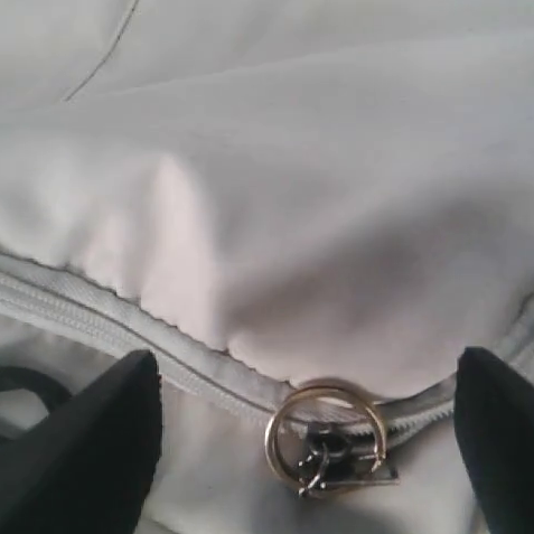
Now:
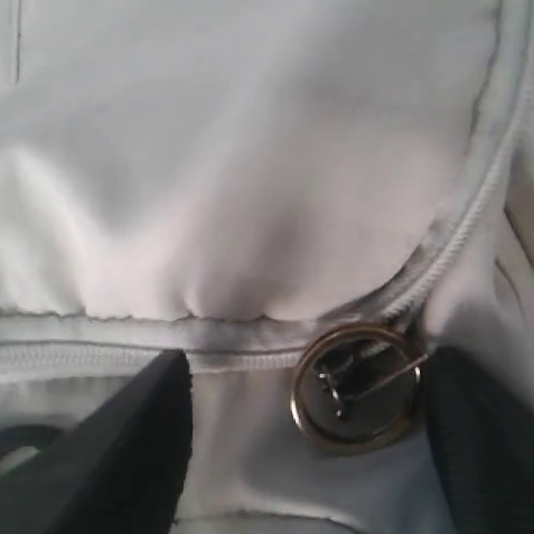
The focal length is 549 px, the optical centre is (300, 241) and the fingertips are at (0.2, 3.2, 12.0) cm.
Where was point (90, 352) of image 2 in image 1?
[127, 338]
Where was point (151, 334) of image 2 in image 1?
[187, 351]
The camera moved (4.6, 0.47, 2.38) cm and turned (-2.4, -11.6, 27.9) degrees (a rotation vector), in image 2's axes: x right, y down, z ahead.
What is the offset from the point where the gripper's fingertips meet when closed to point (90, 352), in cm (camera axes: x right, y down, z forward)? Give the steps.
Match in image 1: (127, 338)
Lens distortion: small
Corrected for the turn = (127, 338) rotated by (2.4, 11.6, -27.9) degrees = (297, 353)
Parallax in x = 297 - 90 = 207 px
Pixels from centre = 297 - 300 = -3 px
Depth = (focal length * move right - pixels from centre * move ahead) / parallax = (549 * 4.6 - (-3) * 2.38) / 207 = (2525.4 - (-7.14)) / 207 = 2532.54 / 207 = 12.2 cm
Right of the camera = (x - centre x) * depth / focal length = (90 - 300) * 12.2 / 549 = -4.7 cm
Down from the camera = (y - centre y) * depth / focal length = (352 - 241) * 12.2 / 549 = 2.5 cm
Offset = (right, down, depth) - fingertips = (-4.7, 2.5, 12.2) - (0.2, 3.2, 12.0) = (-4.9, -0.7, 0.2) cm
Between the fingers? maybe
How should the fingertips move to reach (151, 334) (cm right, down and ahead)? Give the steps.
Match in image 1: (187, 351)
Lens distortion: small
Corrected for the turn = (187, 351) rotated by (2.4, 11.6, -27.9) degrees = (353, 340)
Parallax in x = 353 - 151 = 202 px
Pixels from centre = 353 - 300 = 53 px
Depth = (focal length * move right - pixels from centre * move ahead) / parallax = (549 * 4.6 - 53 * 2.38) / 202 = (2525.4 - 126.14) / 202 = 2399.26 / 202 = 11.9 cm
Right of the camera = (x - centre x) * depth / focal length = (151 - 300) * 11.9 / 549 = -3.2 cm
Down from the camera = (y - centre y) * depth / focal length = (334 - 241) * 11.9 / 549 = 2.0 cm
Offset = (right, down, depth) - fingertips = (-3.2, 2.0, 11.9) - (0.2, 3.2, 12.0) = (-3.4, -1.2, -0.1) cm
Between the fingers? maybe
